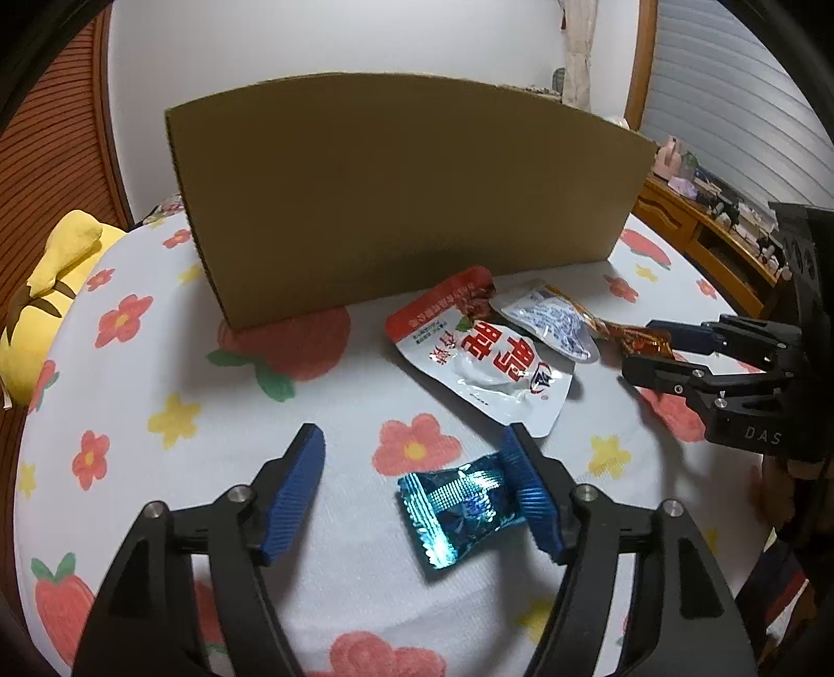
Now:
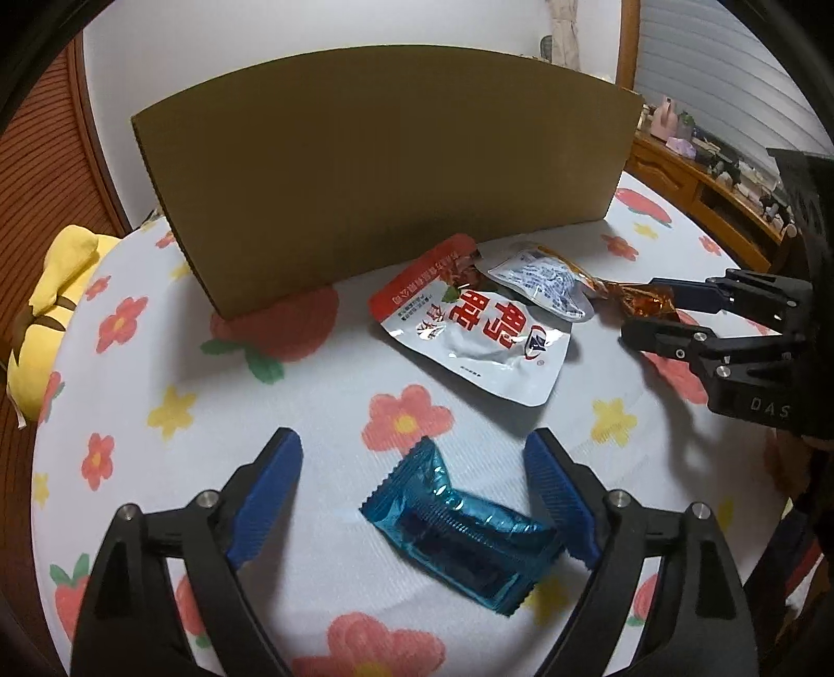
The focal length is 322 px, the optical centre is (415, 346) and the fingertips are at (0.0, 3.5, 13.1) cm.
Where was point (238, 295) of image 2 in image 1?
[252, 306]
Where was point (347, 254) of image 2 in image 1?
[363, 277]
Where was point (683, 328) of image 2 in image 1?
[681, 366]
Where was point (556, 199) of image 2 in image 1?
[565, 239]
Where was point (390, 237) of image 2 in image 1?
[408, 262]
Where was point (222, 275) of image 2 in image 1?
[238, 285]
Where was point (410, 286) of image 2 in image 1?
[427, 311]
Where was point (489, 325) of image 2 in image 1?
[499, 357]
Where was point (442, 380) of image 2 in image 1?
[451, 408]
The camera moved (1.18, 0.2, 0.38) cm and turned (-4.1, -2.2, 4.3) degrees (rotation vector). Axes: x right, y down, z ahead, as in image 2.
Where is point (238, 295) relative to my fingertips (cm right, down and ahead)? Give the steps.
Same point in image 1: (252, 306)
Lens distortion: too large to triangulate
Estimated depth: about 14.9 cm
Right of the camera: about -9.3 cm
Down from the camera: about -2.7 cm
From the fingertips = (right, down, depth) - fingertips = (-9.3, -2.7, 14.9) - (0.0, 3.5, 13.1) = (-9.3, -6.2, 1.8) cm
Between the fingers? no
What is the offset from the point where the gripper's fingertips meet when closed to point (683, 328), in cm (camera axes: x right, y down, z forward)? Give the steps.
Same point in image 1: (681, 366)
Lens distortion: too large to triangulate
Estimated depth: about 11.5 cm
Right of the camera: about 13.0 cm
Down from the camera: about -0.8 cm
From the fingertips = (right, down, depth) - fingertips = (13.0, -0.8, 11.5) - (0.0, 3.5, 13.1) = (13.0, -4.3, -1.6) cm
Between the fingers? no
